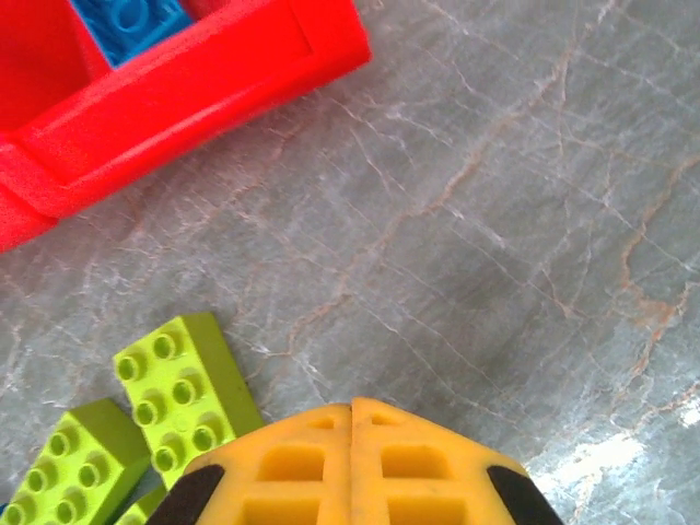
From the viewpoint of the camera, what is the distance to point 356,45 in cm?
11.8

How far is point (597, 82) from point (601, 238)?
4.8 centimetres

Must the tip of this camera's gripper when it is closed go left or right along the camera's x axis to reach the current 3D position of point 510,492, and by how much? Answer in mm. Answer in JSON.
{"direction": "right", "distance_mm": 21}

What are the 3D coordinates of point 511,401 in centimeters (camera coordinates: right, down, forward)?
(4.9, 4.5, 13.2)

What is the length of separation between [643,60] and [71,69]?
202 millimetres

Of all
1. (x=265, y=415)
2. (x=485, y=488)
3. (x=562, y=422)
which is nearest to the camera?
(x=485, y=488)

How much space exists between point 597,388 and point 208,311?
0.13 metres

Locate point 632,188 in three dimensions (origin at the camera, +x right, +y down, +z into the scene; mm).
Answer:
(83, -21, 127)

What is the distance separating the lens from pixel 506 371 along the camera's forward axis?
0.437ft

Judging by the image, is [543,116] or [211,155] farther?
[211,155]

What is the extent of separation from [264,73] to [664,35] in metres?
0.12

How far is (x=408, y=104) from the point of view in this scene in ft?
0.48

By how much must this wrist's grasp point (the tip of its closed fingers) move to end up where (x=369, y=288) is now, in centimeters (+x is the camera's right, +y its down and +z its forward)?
(0.5, -2.5, 5.2)

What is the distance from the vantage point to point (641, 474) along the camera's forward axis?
0.402 feet

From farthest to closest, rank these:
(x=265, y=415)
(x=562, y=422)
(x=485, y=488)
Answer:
(x=265, y=415) > (x=562, y=422) > (x=485, y=488)

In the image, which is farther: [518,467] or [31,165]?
[31,165]

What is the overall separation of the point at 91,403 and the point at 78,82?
125 millimetres

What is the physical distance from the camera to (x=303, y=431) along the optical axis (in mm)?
74

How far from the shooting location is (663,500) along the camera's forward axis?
12.1 centimetres

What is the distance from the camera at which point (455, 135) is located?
5.55 inches

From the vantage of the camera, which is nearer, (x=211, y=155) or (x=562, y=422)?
(x=562, y=422)

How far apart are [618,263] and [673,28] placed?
7.1cm

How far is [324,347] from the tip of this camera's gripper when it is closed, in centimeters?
5.7

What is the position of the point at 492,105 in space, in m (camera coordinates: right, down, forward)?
(0.045, -0.050, 0.138)

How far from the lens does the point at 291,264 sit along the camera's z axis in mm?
153

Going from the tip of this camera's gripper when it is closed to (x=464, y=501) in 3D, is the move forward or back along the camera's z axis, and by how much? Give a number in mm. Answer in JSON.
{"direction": "back", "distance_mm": 36}

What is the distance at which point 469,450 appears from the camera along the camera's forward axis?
0.225ft
